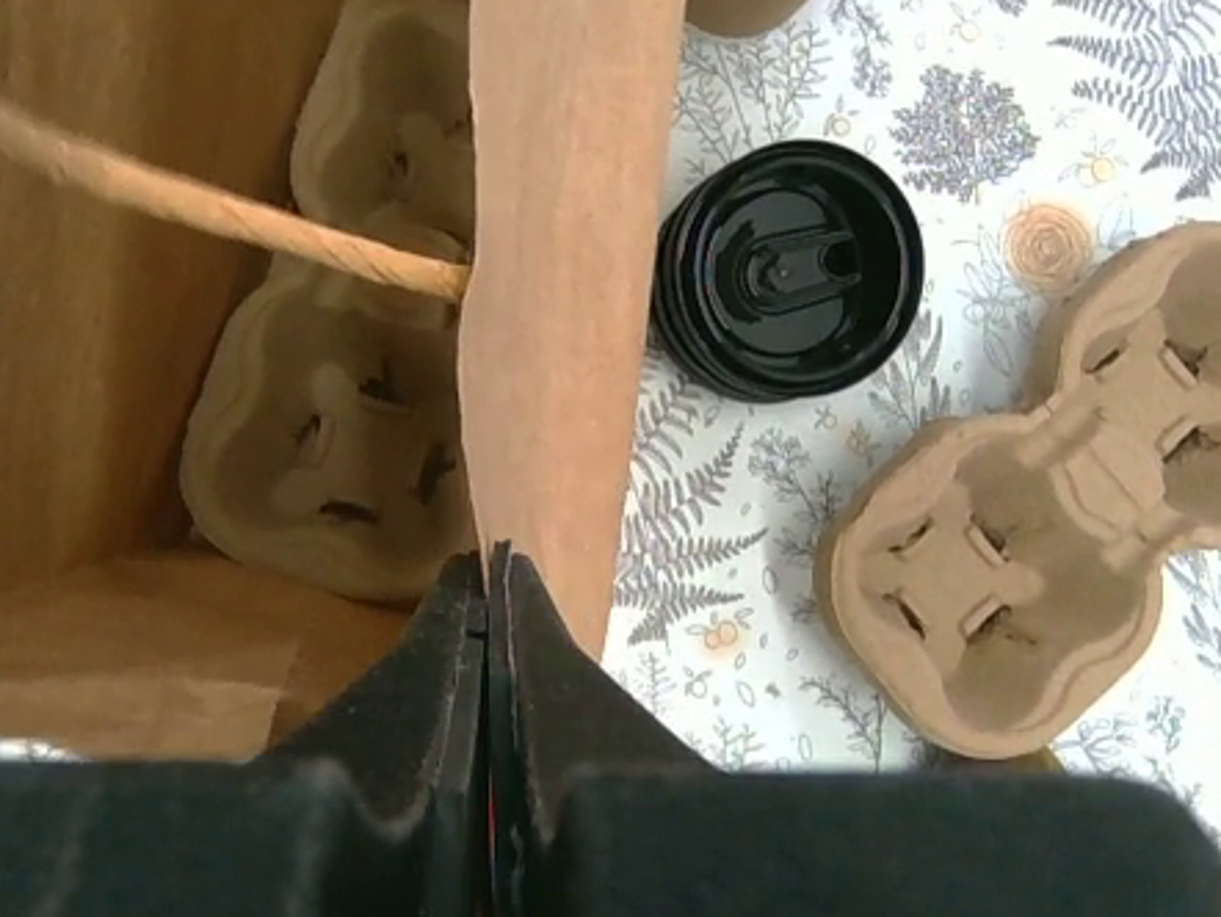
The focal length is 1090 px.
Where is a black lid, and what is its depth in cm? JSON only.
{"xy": [791, 255], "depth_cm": 39.6}
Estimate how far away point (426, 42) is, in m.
0.364
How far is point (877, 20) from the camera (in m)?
0.455
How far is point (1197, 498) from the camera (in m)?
0.394
